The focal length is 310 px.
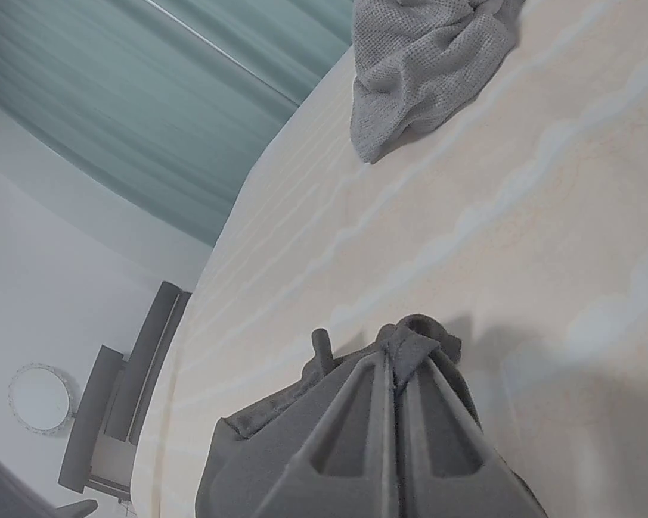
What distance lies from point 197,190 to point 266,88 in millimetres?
1016

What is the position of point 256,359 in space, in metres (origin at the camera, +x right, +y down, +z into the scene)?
(-0.070, 0.103, 0.320)

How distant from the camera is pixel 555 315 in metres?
0.091

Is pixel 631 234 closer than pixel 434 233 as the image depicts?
Yes

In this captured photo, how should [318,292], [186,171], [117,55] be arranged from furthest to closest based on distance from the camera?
[186,171], [117,55], [318,292]

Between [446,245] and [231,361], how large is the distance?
324 millimetres

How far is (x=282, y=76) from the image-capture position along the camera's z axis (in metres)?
1.397

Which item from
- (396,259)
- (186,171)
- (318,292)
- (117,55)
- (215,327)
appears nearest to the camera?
(396,259)

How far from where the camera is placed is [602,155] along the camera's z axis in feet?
0.285

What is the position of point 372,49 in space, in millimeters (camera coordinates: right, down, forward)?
(34, -169, 212)

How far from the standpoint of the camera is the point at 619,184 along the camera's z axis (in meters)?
0.079

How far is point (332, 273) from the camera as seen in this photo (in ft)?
0.831

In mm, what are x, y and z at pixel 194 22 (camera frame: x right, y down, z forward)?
(-698, -1105, 1223)

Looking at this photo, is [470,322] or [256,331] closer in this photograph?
[470,322]

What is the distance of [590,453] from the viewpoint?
0.064 meters

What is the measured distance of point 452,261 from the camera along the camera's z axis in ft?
0.479

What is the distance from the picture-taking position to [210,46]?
51.74 inches

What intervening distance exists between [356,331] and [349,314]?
1.5cm

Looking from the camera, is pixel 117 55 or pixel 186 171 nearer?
pixel 117 55

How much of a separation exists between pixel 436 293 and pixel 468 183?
2.53 inches

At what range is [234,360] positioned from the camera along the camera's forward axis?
0.379 meters

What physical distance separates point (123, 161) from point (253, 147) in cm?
112.0

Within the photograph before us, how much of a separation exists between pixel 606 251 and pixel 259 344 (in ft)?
1.029
